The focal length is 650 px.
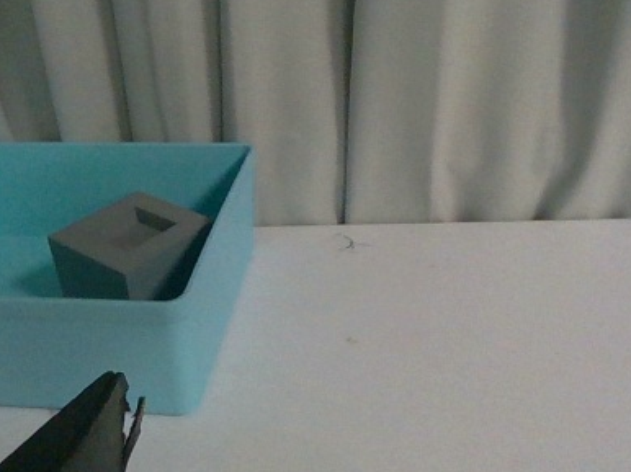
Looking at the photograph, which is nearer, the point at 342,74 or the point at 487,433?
the point at 487,433

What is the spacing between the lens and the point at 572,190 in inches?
25.35

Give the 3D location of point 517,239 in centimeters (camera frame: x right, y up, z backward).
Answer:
(19.7, -0.3, -63.5)

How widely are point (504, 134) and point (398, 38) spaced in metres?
0.15

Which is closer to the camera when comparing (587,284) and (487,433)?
(487,433)

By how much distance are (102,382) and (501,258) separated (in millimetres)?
553

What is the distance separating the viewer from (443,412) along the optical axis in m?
0.45

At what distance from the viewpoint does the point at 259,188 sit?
640 mm

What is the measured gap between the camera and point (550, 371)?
1.579 feet

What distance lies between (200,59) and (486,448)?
1.267 ft

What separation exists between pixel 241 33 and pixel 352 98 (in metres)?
0.11

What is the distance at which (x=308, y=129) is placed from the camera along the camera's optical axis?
2.000 feet

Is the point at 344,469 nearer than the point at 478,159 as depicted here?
Yes

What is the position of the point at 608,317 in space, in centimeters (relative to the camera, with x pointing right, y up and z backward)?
(24.0, -6.7, -53.2)

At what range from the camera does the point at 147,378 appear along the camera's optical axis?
0.42 m

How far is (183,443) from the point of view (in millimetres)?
430

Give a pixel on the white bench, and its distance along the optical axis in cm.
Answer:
[474,371], 48.3 cm

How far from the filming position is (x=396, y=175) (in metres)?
0.63
